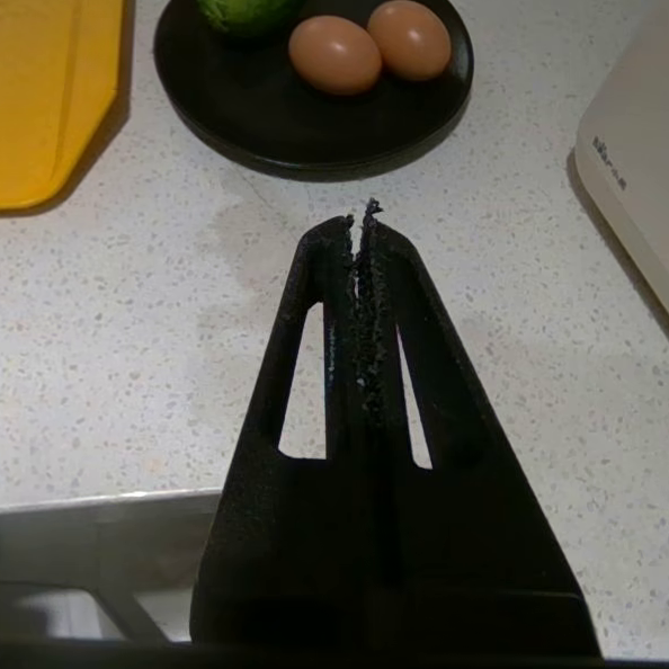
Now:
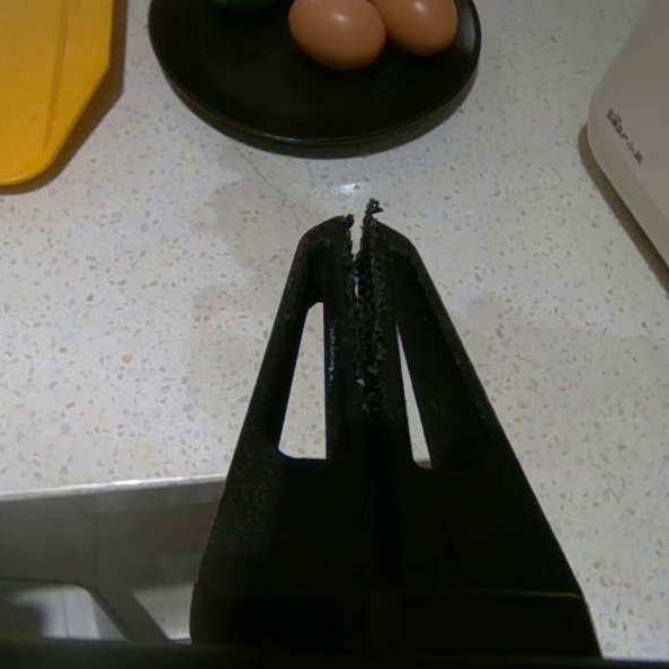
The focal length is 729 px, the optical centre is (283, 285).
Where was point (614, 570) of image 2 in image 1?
[596, 579]
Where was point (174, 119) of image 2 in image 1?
[178, 144]
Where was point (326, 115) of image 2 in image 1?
[324, 140]
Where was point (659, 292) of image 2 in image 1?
[643, 311]
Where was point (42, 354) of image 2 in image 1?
[53, 371]
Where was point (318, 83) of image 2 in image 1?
[316, 109]
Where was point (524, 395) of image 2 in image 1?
[512, 411]
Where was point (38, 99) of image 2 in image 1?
[48, 124]
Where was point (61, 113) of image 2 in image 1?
[71, 139]
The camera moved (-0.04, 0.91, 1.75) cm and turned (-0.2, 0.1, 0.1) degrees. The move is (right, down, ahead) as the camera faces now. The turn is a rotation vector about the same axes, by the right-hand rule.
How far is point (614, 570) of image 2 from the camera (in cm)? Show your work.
Same point in image 1: (596, 579)
Lens distortion: small
Corrected for the turn = (596, 579) rotated by (0.2, -0.1, -0.1) degrees = (595, 575)
Parallax in x = 595 - 614 = -19 px
Pixels from centre = 595 - 283 = 312 px
Depth = (focal length * move right - pixels from centre * move ahead) / parallax = (729 * (-0.04) - 312 * 1.75) / (-19) = (-29.16 - 546) / (-19) = -575.16 / (-19) = 30.3 cm
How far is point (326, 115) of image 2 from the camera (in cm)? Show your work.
Same point in image 1: (324, 140)
Lens distortion: small
Corrected for the turn = (324, 140) rotated by (0.2, -0.1, -0.1) degrees = (322, 137)
Parallax in y = 137 - 115 = 22 px
Pixels from centre = 137 - 285 = -148 px
Depth = (focal length * move down - pixels from centre * move ahead) / parallax = (729 * 0.91 - (-148) * 1.75) / 22 = (663.39 - (-259)) / 22 = 922.39 / 22 = 41.9 cm
